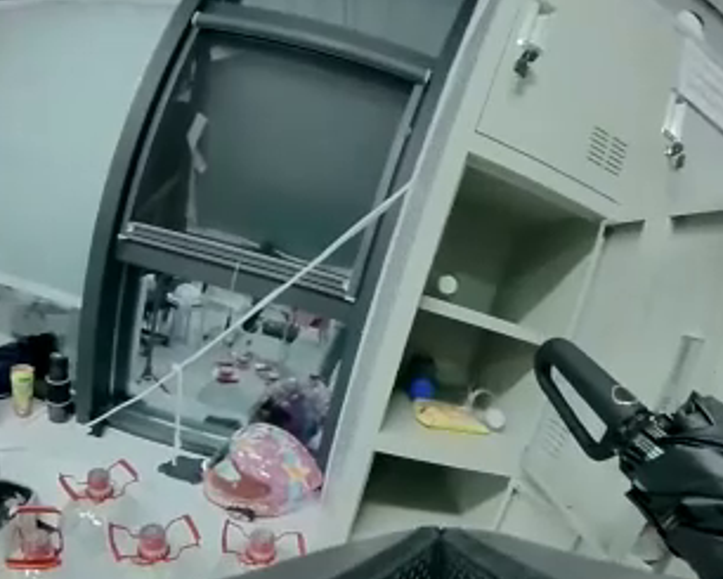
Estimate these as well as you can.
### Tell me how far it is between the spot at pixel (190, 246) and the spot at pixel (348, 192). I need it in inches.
21.1 inches

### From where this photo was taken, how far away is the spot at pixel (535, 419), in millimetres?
484 millimetres

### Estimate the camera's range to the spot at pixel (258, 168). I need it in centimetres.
125.1 centimetres

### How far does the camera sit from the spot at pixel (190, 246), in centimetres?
113.9 centimetres

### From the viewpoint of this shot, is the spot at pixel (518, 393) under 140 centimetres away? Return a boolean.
True

